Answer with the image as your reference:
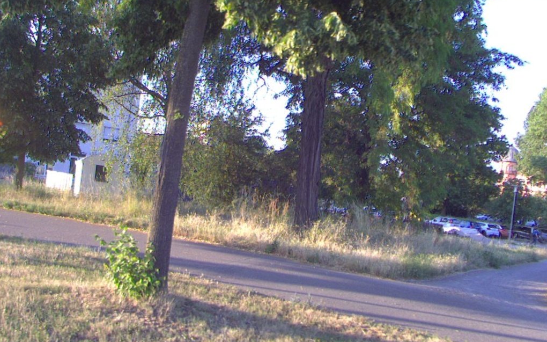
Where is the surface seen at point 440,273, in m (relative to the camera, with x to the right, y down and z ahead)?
(3.91, 2.31, 12.48)

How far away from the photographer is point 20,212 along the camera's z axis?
1418cm

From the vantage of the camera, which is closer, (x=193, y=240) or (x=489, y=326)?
(x=489, y=326)

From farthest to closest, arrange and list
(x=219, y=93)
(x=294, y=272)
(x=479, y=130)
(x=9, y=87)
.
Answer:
(x=479, y=130) → (x=219, y=93) → (x=9, y=87) → (x=294, y=272)

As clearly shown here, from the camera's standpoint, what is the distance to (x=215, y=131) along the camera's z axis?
2224 centimetres

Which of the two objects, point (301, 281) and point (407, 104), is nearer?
point (301, 281)

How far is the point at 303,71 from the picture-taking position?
187 inches

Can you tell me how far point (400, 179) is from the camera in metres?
24.5

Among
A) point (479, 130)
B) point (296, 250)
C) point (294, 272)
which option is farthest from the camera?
point (479, 130)

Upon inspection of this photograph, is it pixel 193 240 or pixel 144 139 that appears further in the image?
pixel 144 139

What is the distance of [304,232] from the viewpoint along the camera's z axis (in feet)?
49.5

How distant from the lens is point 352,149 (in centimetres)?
2363

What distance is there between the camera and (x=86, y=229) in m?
12.3

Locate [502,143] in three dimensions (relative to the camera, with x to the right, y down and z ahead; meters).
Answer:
(27.28, -3.14, 64.63)

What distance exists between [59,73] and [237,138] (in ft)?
25.4

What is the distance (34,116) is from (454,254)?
1413cm

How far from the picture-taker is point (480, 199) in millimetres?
65892

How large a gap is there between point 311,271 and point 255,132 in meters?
14.8

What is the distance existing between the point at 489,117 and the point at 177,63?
20223 mm

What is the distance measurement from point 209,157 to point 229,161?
283 cm

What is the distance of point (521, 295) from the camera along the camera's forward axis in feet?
38.5

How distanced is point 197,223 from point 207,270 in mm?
5447

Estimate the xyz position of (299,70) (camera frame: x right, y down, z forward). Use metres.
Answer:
(0.22, -0.84, 4.64)
